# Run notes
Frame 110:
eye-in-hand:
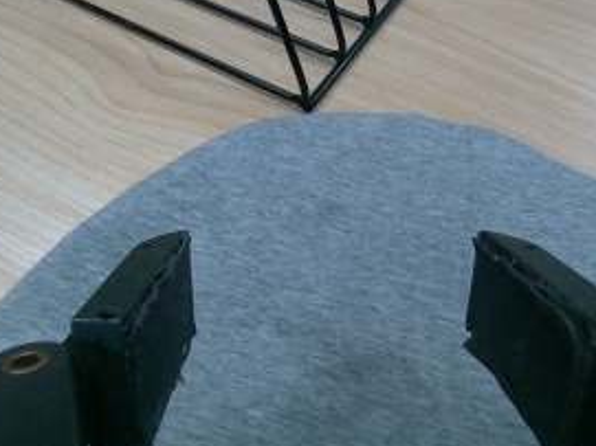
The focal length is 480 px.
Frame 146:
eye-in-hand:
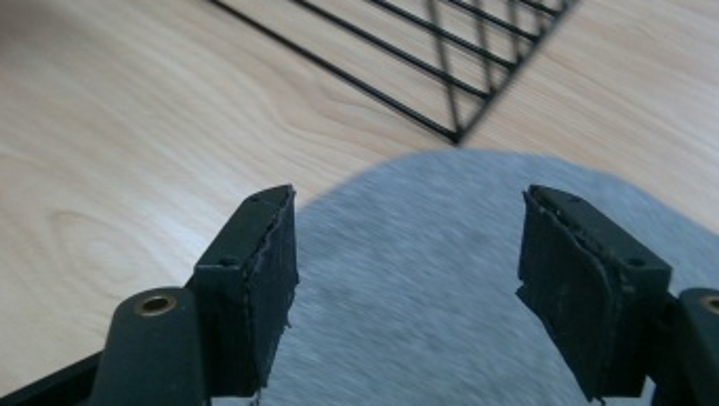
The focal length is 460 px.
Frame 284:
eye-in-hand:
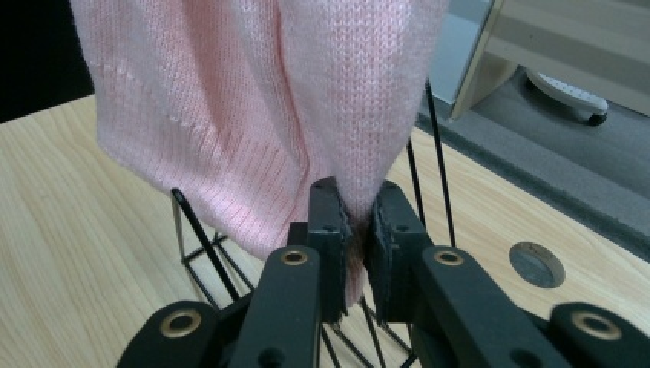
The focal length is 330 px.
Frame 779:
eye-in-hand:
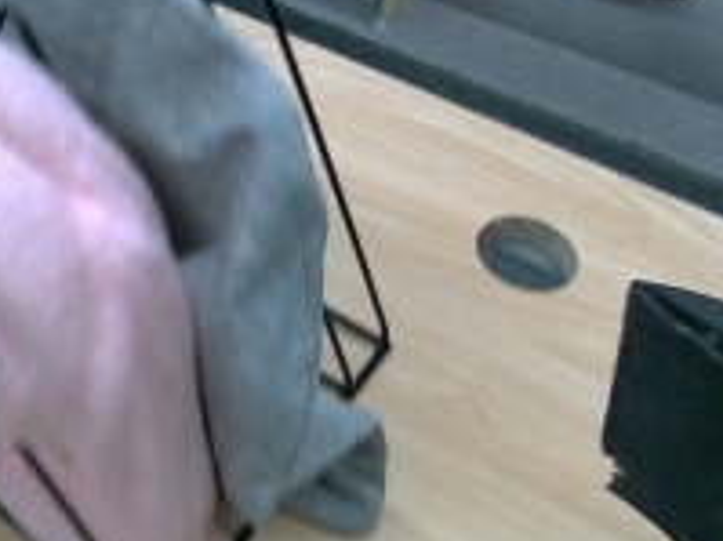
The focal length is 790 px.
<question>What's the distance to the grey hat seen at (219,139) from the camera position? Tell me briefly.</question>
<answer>The grey hat seen at (219,139) sits about 7.6 in away.</answer>
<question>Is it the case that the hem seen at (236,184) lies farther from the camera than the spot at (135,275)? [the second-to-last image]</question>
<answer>No.</answer>
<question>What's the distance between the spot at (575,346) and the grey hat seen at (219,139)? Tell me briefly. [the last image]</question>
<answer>9.2 in</answer>
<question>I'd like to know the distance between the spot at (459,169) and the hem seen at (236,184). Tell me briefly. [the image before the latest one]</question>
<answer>About 12.4 in.</answer>
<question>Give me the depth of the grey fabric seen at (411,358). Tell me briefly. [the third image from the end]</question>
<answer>It's roughly 6.1 in from the lens.</answer>
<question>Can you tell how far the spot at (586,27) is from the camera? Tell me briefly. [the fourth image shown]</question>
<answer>Around 64.5 in.</answer>
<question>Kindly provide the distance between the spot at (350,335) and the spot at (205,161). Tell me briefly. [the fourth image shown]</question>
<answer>Around 6.9 in.</answer>
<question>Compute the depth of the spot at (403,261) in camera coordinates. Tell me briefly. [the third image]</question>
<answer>Roughly 3.0 in from the viewpoint.</answer>
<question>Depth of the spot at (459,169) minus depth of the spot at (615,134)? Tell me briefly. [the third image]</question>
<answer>Approximately -40.6 in.</answer>
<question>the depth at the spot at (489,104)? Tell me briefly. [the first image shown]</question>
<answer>I'd estimate 8.2 in.</answer>
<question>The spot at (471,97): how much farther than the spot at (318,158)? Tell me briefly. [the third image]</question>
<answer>It's 53.0 in deeper.</answer>
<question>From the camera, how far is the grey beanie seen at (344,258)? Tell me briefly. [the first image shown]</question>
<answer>Estimated at 6.2 in.</answer>
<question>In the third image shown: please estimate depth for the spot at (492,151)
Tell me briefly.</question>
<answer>About 52.5 in from the camera.</answer>
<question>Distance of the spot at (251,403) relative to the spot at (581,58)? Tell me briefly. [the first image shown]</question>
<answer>Estimated: 8.6 in.</answer>
